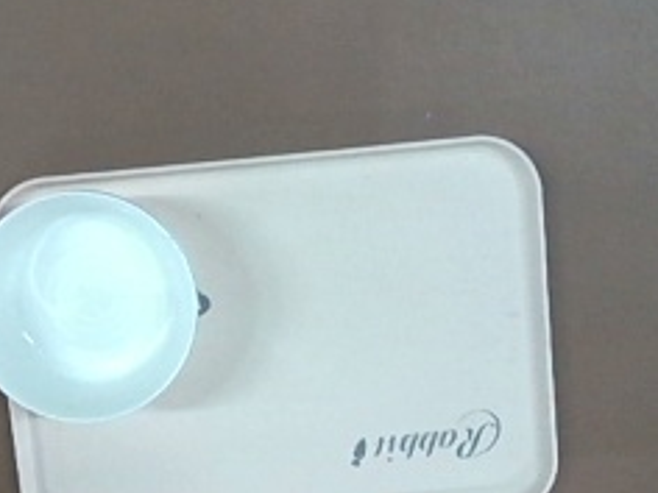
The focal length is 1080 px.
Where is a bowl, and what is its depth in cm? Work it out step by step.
Pixel: (85, 302)
Opposite edges: (82, 193), (82, 421)
Apparent span = 421 - 193 = 228 px
True span ≈ 12.0 cm
Depth = focal length × true span / apparent span = 1080 × 12.0 / 228 = 56.8 cm
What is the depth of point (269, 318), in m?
0.611
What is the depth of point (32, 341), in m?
0.587
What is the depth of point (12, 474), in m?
0.622
